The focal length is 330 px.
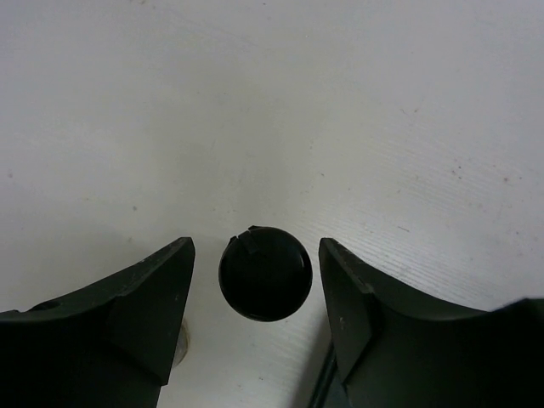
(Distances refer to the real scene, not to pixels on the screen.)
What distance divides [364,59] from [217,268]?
215 mm

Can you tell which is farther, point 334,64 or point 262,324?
point 334,64

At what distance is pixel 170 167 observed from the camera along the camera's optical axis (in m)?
0.258

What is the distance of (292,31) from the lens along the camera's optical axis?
0.285 m

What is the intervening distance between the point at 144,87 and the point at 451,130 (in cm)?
25.8

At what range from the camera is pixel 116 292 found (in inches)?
3.34

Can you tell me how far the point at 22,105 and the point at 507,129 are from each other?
40.1 centimetres

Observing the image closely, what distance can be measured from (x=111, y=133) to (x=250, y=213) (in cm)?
12.7

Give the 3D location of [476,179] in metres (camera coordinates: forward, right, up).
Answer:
(0.270, 0.173, 0.024)

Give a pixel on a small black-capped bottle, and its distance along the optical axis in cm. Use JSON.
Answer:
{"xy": [265, 272], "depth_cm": 14.3}

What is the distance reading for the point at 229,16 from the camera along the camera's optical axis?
28.4cm

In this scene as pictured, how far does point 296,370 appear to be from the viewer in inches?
9.32

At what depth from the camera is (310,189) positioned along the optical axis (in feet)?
0.855

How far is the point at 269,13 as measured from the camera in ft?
0.942

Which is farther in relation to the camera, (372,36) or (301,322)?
(372,36)

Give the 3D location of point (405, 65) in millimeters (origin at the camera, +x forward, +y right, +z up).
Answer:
(285, 121, 125)

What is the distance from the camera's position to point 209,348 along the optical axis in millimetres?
236

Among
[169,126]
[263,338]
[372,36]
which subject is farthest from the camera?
[372,36]
